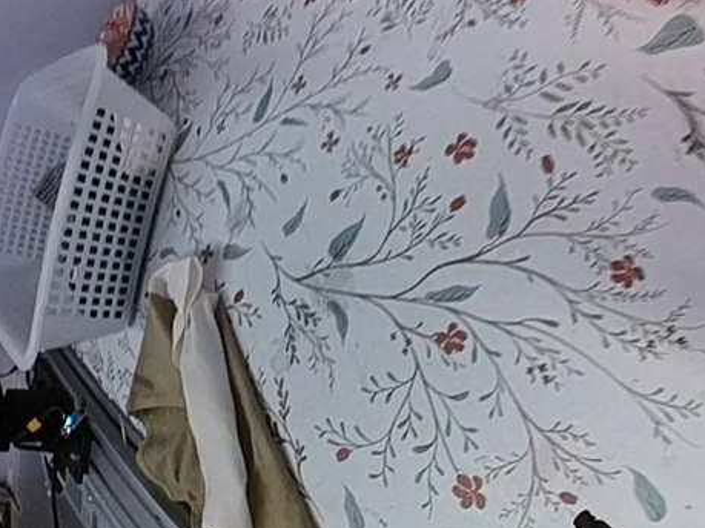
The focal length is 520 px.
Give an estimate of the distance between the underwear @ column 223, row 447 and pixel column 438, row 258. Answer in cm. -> 18.2 centimeters
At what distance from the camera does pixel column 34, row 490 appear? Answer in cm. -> 59.9 centimeters
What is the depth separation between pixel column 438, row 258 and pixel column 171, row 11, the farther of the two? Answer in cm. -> 26.7 centimeters
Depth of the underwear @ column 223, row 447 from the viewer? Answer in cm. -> 31.3 centimeters
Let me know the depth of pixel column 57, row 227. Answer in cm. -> 33.8 centimeters
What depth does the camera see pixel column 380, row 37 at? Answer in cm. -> 30.9 centimeters
